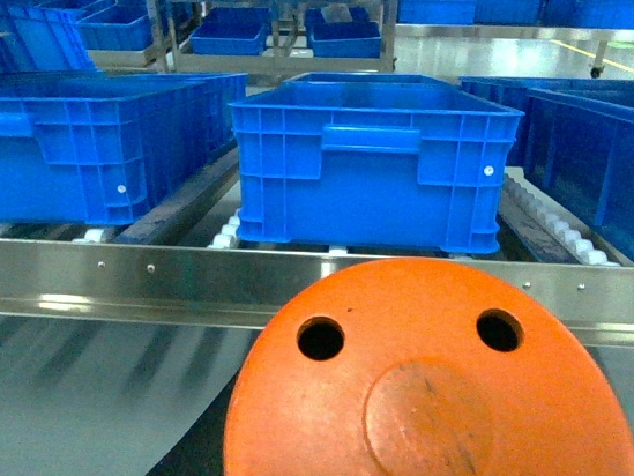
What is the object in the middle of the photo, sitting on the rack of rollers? A blue plastic bin
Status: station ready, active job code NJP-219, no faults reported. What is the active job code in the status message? NJP-219
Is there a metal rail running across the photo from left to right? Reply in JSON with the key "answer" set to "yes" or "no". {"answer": "yes"}
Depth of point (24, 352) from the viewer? 89.6cm
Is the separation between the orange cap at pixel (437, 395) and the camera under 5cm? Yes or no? No
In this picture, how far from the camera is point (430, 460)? 6.4cm
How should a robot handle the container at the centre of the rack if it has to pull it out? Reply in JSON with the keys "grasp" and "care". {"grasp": "Hold it by the front handle or the rim", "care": "Pull slowly and keep it level, since it may roll freely, and support it from below once it clears the rail"}
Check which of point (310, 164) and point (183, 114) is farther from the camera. Point (183, 114)
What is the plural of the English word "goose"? Geese
